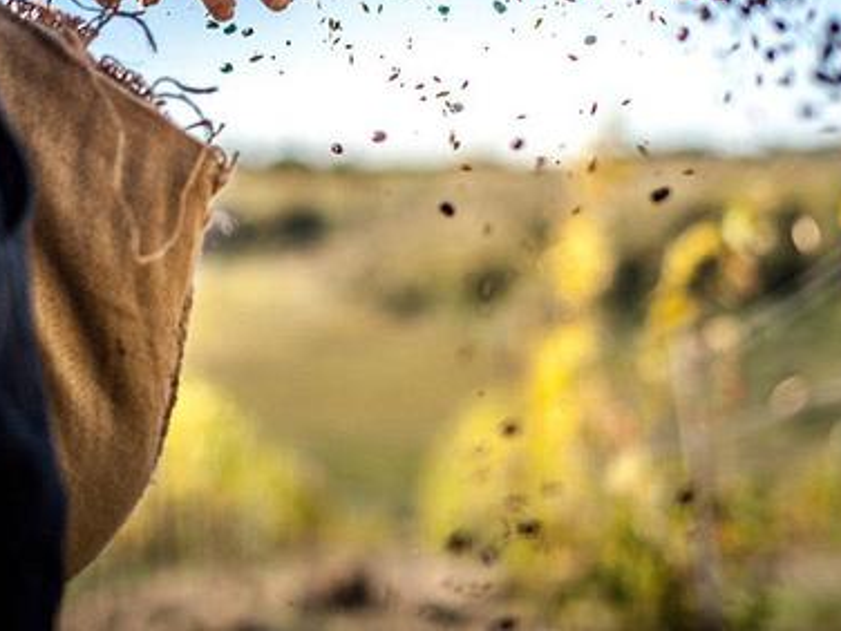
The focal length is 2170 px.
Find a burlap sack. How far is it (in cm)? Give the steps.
Pixel: (101, 262)
Endpoints: (70, 34), (101, 549)
Size in pixels = √((101 - 70)² + (549 - 34)²) = 516 px
Physical size ≈ 38.7 cm
Distance = focal length × physical size / size in pixels = 2170 × 38.7 / 516 = 162.8 cm
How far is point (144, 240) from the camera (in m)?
1.666
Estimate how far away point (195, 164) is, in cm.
170.1
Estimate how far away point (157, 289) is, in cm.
167.3
